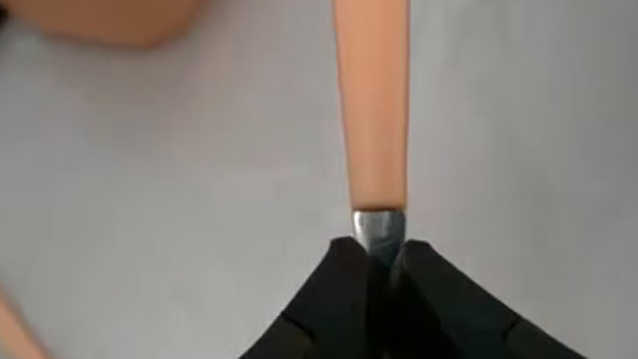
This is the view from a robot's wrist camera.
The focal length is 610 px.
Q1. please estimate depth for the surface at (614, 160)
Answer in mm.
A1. approx. 350 mm

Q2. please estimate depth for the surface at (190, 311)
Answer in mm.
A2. approx. 350 mm

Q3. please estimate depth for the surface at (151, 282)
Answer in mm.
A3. approx. 363 mm

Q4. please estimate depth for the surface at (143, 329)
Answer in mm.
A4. approx. 349 mm

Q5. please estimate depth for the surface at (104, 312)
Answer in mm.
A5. approx. 359 mm

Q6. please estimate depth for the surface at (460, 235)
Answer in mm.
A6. approx. 346 mm

